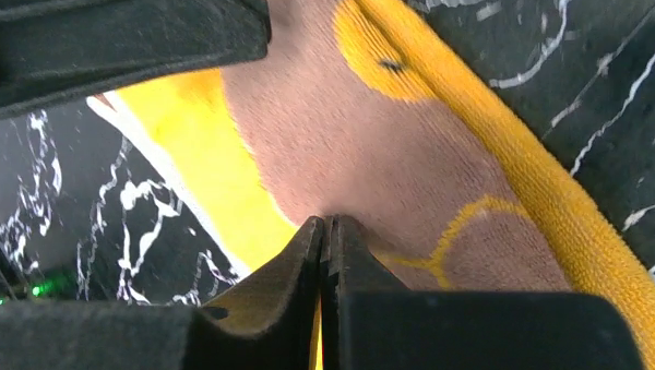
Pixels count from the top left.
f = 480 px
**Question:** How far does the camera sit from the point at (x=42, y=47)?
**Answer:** Close to 122 mm.

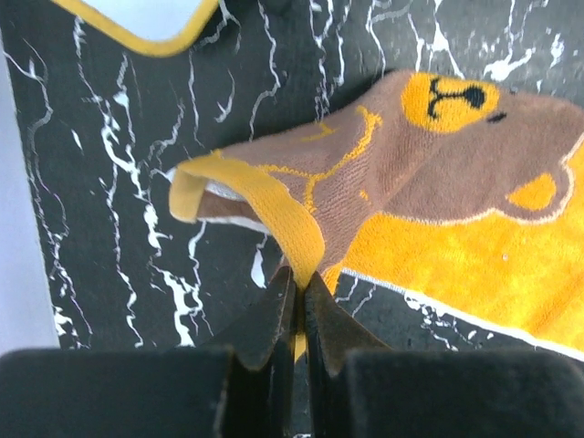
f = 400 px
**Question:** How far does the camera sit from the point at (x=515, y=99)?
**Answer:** Close to 193 mm.

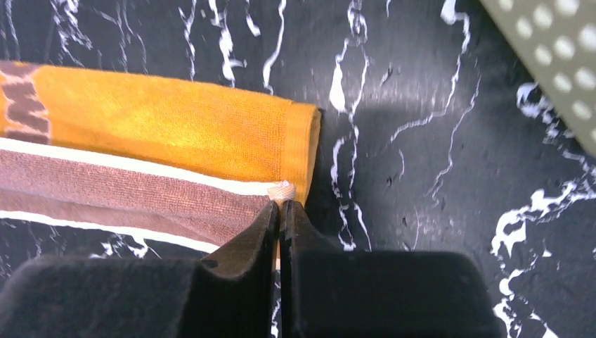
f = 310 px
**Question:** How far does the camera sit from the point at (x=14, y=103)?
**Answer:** Close to 217 mm.

